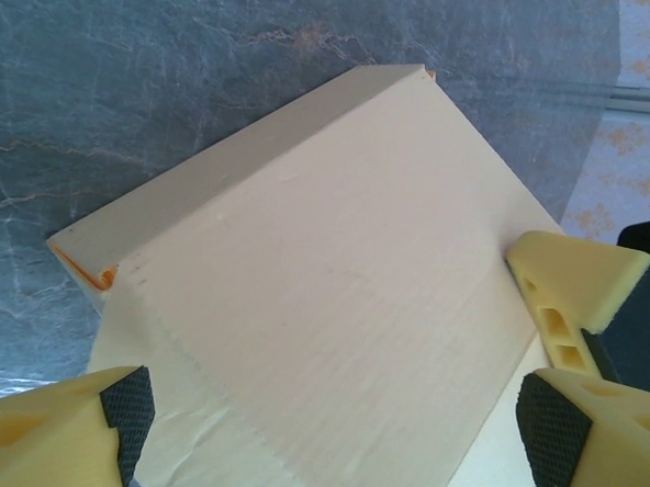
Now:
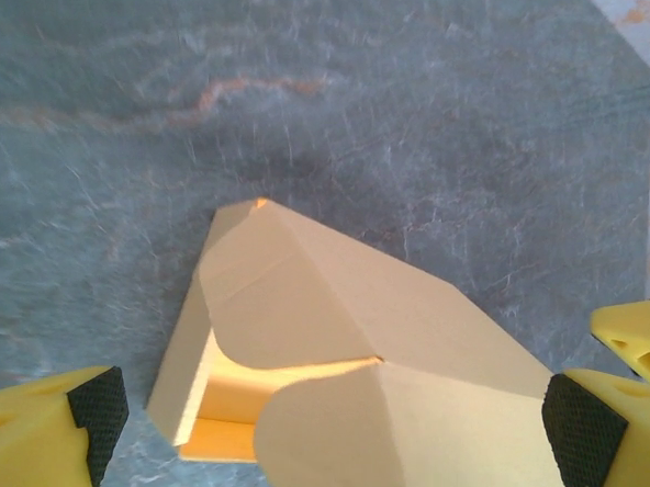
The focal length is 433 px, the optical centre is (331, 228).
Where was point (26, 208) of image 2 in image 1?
out of view
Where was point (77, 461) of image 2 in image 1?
on the gripper
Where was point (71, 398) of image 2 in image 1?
on the gripper
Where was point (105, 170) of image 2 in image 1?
out of view
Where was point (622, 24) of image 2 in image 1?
[626, 0]
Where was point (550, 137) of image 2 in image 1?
[540, 71]
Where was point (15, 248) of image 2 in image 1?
out of view
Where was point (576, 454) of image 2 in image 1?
on the gripper
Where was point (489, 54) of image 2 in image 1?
out of view
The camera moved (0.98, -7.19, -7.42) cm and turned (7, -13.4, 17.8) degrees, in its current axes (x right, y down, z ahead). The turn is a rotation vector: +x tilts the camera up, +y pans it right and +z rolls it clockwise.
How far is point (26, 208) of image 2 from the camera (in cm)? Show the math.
Same point in image 1: out of view, so can't triangulate
Estimated depth ≈ 16.9 cm
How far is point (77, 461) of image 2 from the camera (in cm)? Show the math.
Same point in image 1: it moves with the camera, so can't triangulate
Estimated depth ≈ 7.8 cm
